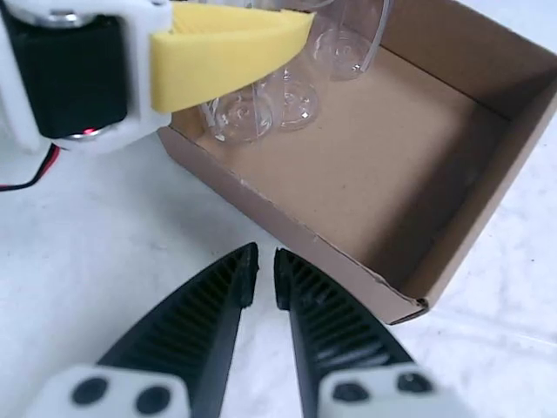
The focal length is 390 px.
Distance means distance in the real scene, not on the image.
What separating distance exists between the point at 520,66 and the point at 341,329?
0.707 ft

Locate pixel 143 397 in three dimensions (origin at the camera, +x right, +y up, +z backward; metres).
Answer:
(-0.026, -0.034, -0.071)

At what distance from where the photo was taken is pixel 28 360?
0.189m

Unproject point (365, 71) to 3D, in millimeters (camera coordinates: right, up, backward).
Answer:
(56, 96, -275)

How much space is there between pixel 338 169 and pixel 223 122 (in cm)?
7.9

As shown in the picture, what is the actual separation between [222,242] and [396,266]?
100 millimetres

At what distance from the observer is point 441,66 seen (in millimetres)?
268

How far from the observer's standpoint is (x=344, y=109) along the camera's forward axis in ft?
0.864

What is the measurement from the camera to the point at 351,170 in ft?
0.812

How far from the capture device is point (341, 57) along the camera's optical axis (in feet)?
0.907

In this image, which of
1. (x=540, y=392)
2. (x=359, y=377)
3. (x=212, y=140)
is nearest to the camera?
(x=359, y=377)

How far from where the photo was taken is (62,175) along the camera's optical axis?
0.741 ft

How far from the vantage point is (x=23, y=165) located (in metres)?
0.233

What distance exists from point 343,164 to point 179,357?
0.184 m

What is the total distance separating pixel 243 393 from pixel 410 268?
112mm

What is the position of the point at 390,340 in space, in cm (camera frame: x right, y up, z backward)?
(2.6, -3.2, -9.6)

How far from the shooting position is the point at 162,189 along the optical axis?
0.749 ft

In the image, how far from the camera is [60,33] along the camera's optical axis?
93mm

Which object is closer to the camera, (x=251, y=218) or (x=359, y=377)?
(x=359, y=377)

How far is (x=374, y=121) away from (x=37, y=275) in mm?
218

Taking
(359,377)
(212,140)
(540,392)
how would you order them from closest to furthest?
1. (359,377)
2. (540,392)
3. (212,140)

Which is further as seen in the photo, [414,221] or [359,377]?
[414,221]
